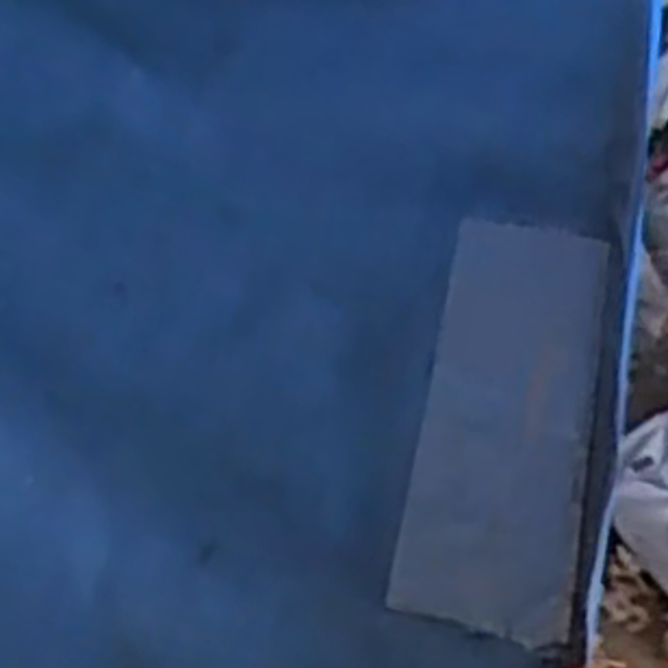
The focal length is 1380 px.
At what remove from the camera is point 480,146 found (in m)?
0.394

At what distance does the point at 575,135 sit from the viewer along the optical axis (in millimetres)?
394

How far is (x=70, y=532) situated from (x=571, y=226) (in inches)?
6.03

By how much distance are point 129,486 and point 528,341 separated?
0.346 ft

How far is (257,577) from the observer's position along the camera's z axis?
0.321 metres

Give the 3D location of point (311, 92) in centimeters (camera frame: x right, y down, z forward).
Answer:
(-0.7, -7.1, 40.4)

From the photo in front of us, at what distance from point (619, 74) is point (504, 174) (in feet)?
0.167

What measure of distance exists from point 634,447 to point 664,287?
0.398ft

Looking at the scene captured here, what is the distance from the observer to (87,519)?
0.332 m

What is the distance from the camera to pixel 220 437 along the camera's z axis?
34.6cm

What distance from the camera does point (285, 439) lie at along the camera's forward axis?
0.346m

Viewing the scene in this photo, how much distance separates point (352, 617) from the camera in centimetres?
31.5

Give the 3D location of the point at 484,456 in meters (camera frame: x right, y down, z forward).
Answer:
(0.037, 0.030, 0.340)

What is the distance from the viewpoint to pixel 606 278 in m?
0.366

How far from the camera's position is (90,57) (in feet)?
1.328

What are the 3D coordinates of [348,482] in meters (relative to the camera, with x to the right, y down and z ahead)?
(0.004, 0.036, 0.338)

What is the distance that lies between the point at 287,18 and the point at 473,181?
0.082 m

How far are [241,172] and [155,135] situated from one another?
2.8 cm

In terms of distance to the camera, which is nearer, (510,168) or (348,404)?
(348,404)

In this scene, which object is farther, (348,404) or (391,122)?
(391,122)
